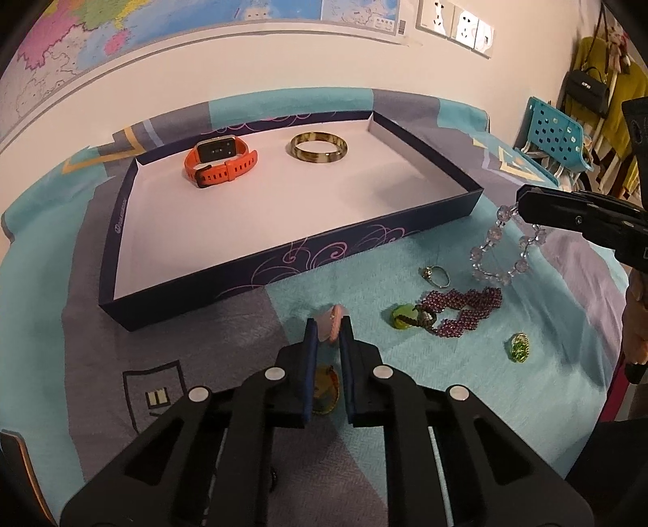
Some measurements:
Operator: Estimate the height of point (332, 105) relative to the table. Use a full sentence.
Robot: Measured up from the table, point (332, 105) is at 1.6 cm.
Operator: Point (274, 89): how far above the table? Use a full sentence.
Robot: Measured up from the table, point (274, 89) is at 4.3 cm.
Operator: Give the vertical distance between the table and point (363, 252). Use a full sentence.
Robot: Relative to the table, the height of point (363, 252) is 0.0 cm.
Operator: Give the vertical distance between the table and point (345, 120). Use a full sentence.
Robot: Measured up from the table, point (345, 120) is at 1.8 cm.
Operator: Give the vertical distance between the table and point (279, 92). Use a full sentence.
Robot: Relative to the table, the height of point (279, 92) is 3.9 cm.
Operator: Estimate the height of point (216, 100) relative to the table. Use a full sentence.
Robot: Point (216, 100) is 4.3 cm above the table.
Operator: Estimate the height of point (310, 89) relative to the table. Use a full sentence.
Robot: Measured up from the table, point (310, 89) is at 3.9 cm.
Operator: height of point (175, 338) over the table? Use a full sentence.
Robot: Point (175, 338) is 0.0 cm above the table.
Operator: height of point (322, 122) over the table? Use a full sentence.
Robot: Measured up from the table, point (322, 122) is at 1.7 cm.
